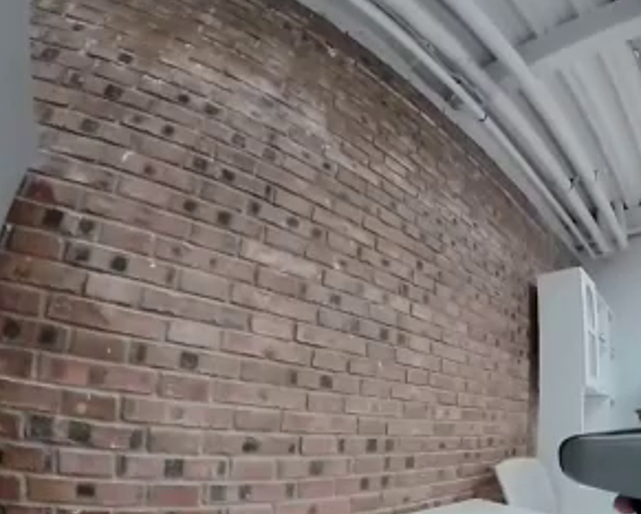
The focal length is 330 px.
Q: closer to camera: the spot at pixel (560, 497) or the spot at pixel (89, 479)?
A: the spot at pixel (89, 479)
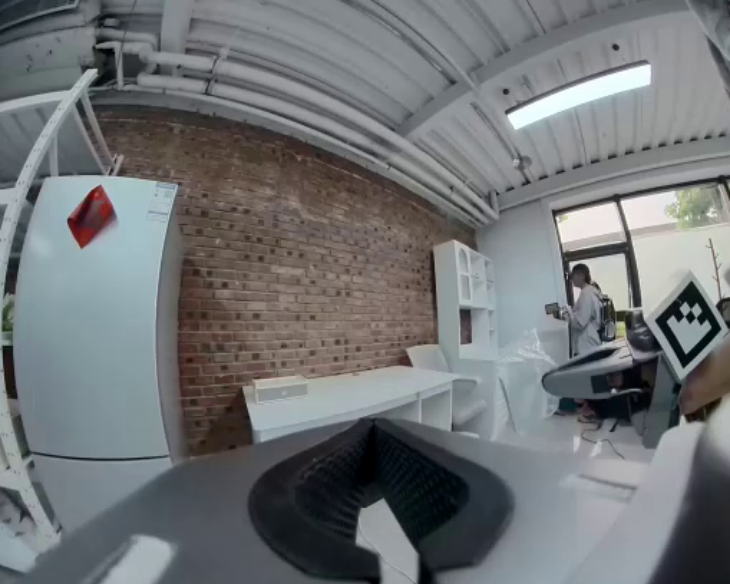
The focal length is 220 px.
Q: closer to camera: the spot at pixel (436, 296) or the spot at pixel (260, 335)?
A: the spot at pixel (260, 335)
